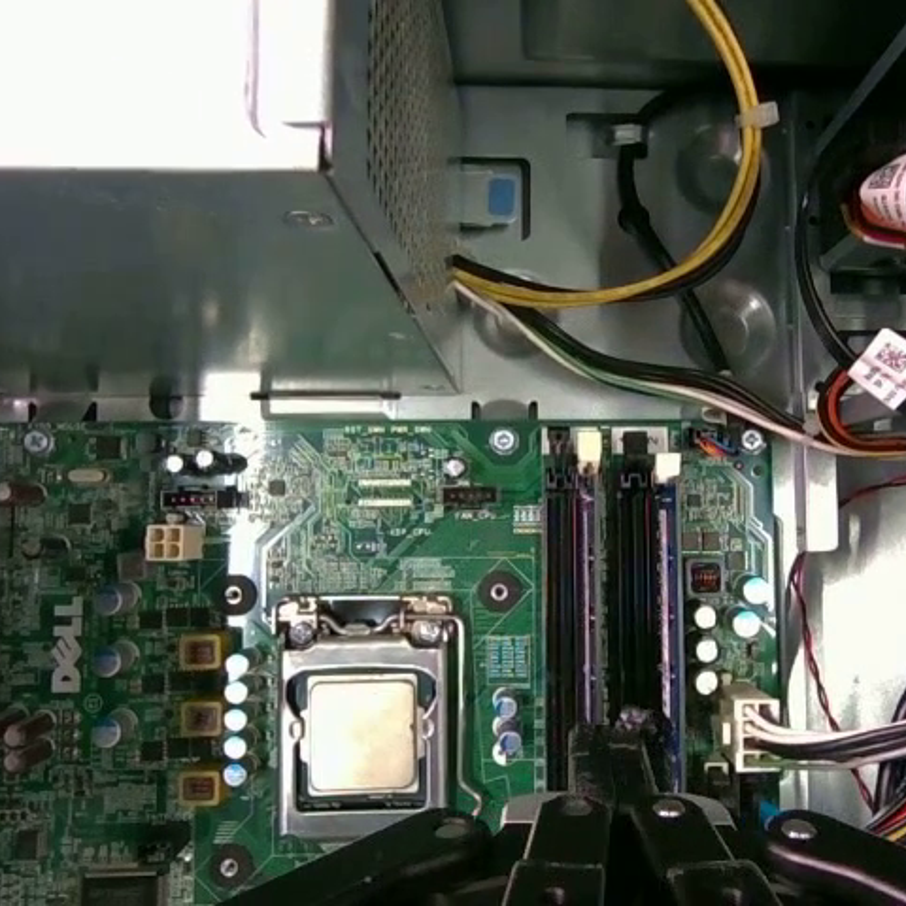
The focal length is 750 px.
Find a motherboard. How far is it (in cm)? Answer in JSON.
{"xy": [268, 640], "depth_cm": 21.1}
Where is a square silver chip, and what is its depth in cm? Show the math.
Location: (361, 746)
Edge pixels: (360, 674), (360, 793)
Size in pixels = 793 - 674 = 119 px
Real size ≈ 3.3 cm
Depth = focal length × real size / size in pixels = 750 × 3.3 / 119 = 20.8 cm
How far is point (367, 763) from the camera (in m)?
0.205
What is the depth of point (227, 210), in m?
0.087
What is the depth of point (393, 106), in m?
0.117
